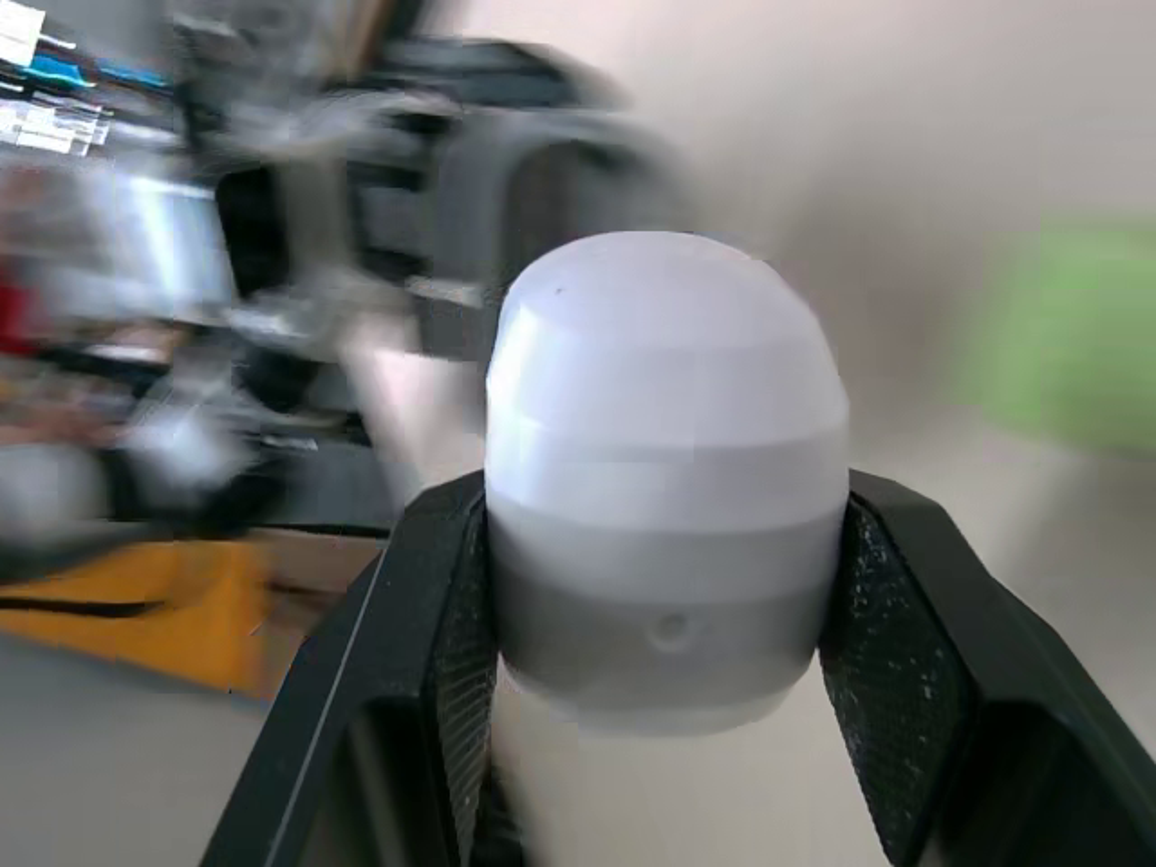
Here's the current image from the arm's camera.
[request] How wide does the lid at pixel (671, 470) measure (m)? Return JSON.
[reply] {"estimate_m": 0.040}
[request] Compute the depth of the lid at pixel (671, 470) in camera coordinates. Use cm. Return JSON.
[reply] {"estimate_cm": 7.0}
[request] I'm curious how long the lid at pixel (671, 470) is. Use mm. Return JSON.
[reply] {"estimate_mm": 61}
